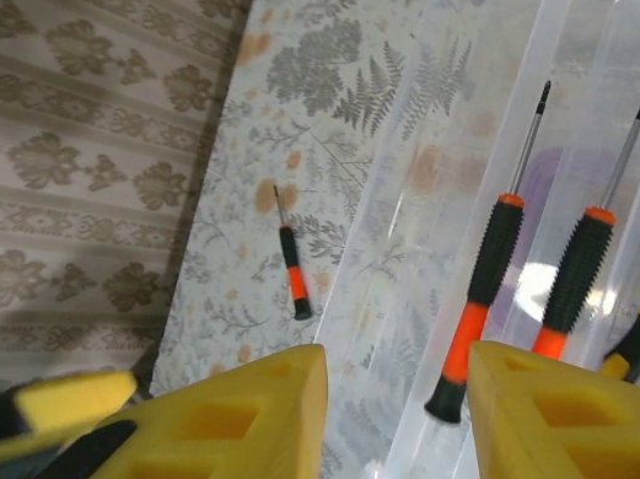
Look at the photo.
1. Would 'it's to the right of the flat-tipped screwdriver near (299, 294)' be a correct hint for locating the orange-and-black screwdriver near (444, 405) in this photo?
yes
2. Suppose a tracker confused the two and placed the flat-tipped screwdriver near (299, 294) at the orange-and-black screwdriver near (444, 405)'s location. In the image, is its error toward the left or right?
right
